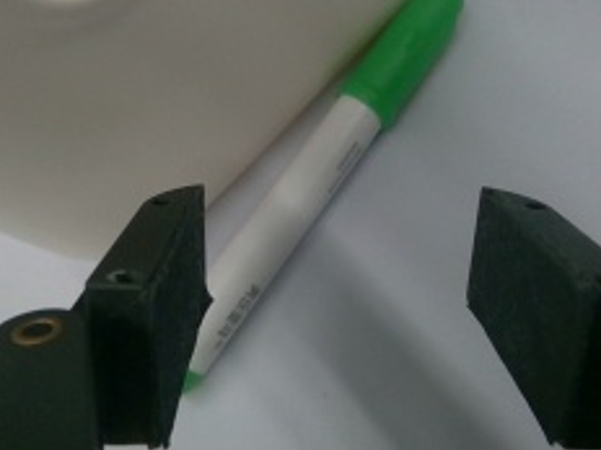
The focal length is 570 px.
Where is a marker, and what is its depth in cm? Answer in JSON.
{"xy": [382, 84], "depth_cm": 15.1}
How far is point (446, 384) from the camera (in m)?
0.132
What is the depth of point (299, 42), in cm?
13.4
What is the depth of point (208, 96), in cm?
12.2
